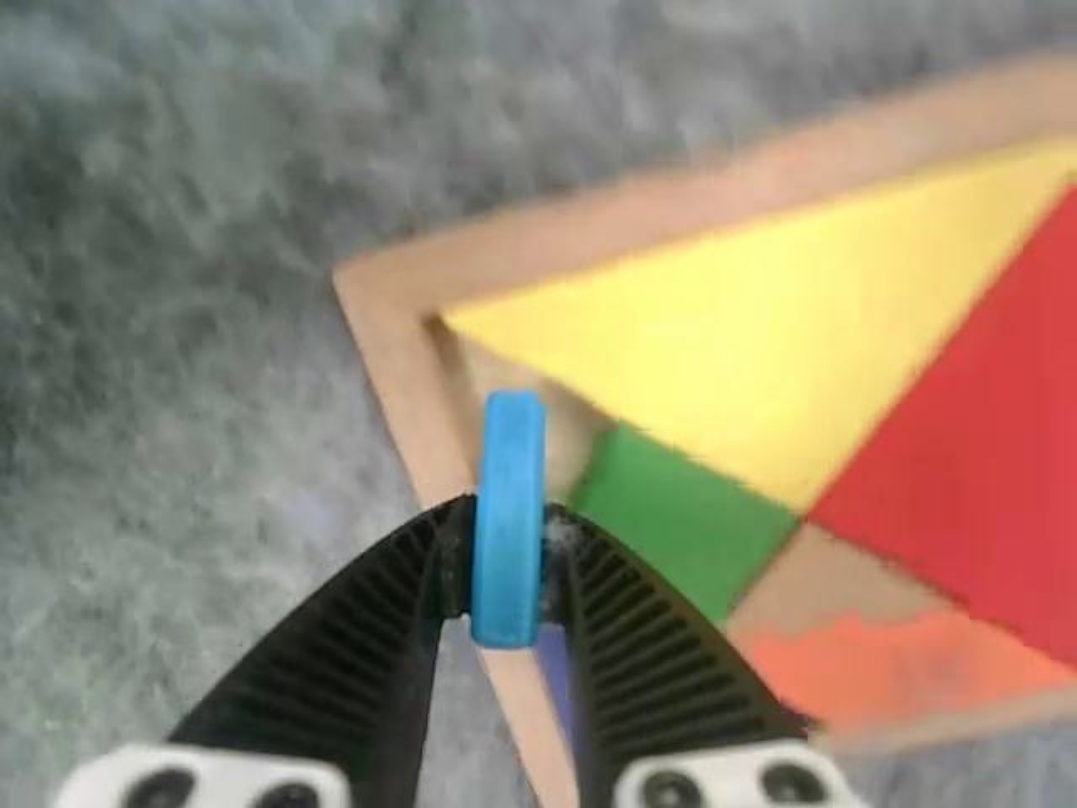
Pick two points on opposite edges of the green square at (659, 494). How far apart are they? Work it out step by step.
Actual span ~ 4.0 cm
Edge pixels: (595, 445), (759, 572)
Span in pixels = sqrt((759 - 595)**2 + (572 - 445)**2) = 207 px
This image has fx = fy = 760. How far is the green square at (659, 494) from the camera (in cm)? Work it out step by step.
Depth = focal length * actual span / span in pixels = 760 * 4.0 / 207 = 14.7 cm
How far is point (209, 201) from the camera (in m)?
0.123
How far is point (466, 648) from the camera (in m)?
0.160
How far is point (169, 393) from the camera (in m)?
0.136
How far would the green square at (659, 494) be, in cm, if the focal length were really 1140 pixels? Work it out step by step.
Depth = focal length * actual span / span in pixels = 1140 * 4.0 / 207 = 22.0 cm
